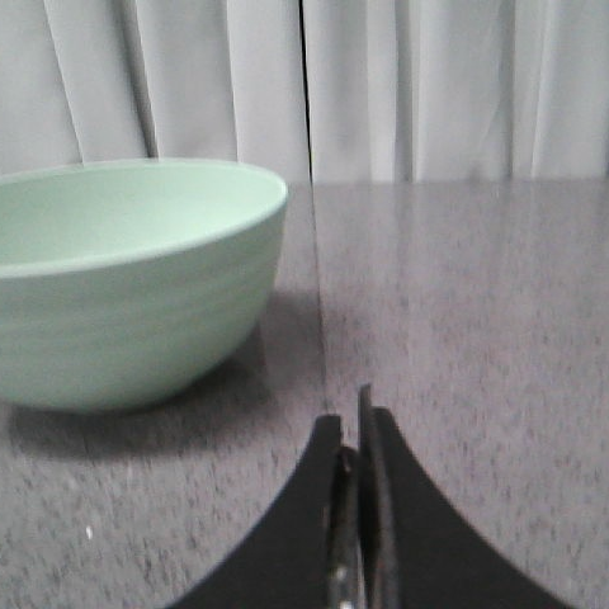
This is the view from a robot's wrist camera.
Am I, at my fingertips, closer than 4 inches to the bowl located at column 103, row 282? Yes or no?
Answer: No.
